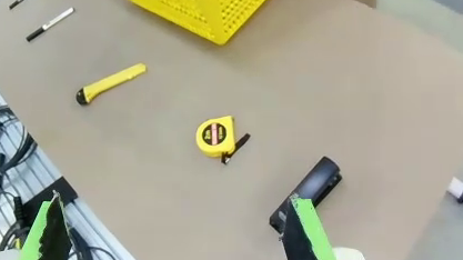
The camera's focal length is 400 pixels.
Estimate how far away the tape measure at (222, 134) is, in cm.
61.5
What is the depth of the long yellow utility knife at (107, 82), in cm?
75.3
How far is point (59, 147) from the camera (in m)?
0.714
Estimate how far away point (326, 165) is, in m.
0.495
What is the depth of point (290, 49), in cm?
68.4
